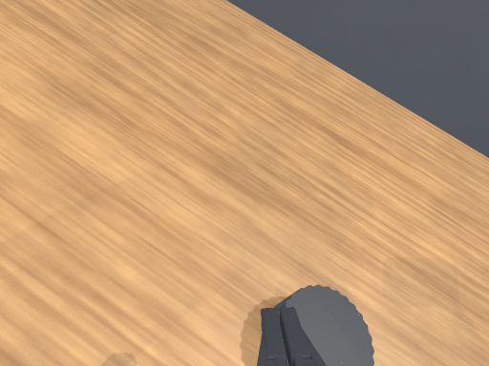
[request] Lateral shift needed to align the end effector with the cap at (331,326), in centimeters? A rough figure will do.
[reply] Maybe 4 centimeters to the right.
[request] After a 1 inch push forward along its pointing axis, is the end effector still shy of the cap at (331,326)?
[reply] Yes
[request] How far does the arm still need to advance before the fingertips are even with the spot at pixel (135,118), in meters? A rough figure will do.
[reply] Something like 0.17 meters.
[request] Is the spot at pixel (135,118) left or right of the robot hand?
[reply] left
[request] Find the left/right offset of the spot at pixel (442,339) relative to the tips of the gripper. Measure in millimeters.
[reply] Maybe 141 millimeters to the right.
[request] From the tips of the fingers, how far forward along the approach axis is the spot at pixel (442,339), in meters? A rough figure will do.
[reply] Approximately 0.12 meters.
